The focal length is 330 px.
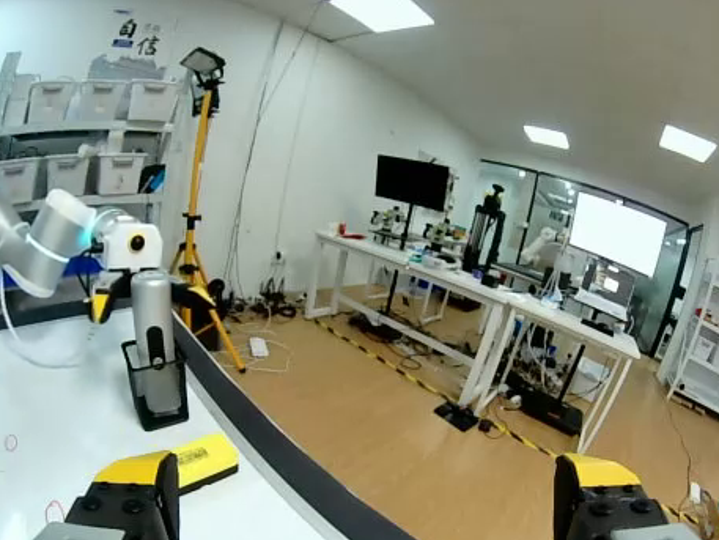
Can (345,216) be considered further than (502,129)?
No

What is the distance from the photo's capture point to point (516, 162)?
5.23m

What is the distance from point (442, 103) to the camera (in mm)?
4047

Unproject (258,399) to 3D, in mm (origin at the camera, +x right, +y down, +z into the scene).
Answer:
(-543, 673, 1612)

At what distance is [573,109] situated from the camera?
2784 millimetres

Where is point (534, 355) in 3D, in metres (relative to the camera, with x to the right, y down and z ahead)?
(1.493, 0.685, 2.481)

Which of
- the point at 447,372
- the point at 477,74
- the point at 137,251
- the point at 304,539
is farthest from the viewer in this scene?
the point at 477,74

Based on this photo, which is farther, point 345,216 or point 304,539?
point 345,216

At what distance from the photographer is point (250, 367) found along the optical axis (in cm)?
188.8

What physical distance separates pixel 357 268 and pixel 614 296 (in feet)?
9.11

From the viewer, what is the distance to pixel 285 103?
8.789 ft

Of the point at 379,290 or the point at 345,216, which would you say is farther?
the point at 379,290

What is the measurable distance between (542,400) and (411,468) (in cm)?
122.7

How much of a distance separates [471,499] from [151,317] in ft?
4.69

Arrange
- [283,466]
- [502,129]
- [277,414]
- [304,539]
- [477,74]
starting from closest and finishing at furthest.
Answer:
[304,539]
[283,466]
[277,414]
[477,74]
[502,129]

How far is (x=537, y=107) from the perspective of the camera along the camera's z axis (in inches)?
124.99

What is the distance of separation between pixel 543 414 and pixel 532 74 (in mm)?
2983

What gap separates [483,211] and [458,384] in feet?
8.03

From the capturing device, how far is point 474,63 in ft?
8.89

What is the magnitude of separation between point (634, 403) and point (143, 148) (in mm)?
4452

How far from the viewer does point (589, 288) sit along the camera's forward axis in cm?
171.6

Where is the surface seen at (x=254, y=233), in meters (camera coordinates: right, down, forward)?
(-0.919, -0.333, 2.804)

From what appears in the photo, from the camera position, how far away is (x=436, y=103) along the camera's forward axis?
4.12 metres
